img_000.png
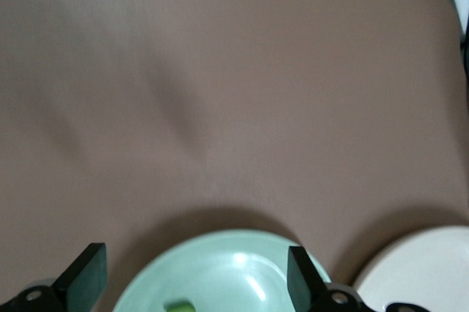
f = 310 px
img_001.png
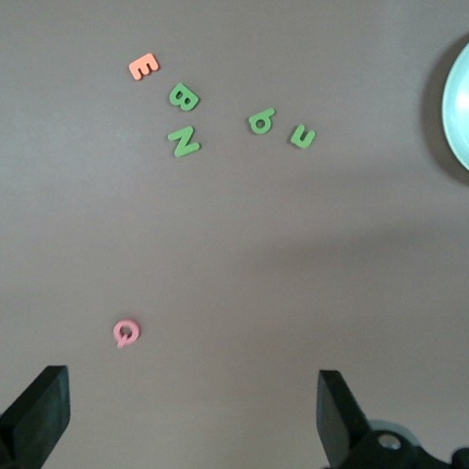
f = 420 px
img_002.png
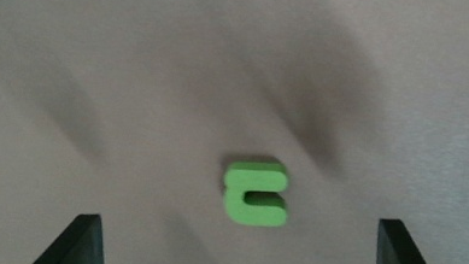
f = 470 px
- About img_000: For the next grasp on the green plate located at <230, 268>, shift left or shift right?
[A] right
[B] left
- A
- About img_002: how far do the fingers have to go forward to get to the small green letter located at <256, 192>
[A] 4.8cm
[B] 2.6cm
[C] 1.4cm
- B
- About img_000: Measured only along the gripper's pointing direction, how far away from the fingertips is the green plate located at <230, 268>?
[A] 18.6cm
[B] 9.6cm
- B
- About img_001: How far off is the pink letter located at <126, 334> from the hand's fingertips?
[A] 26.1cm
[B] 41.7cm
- B
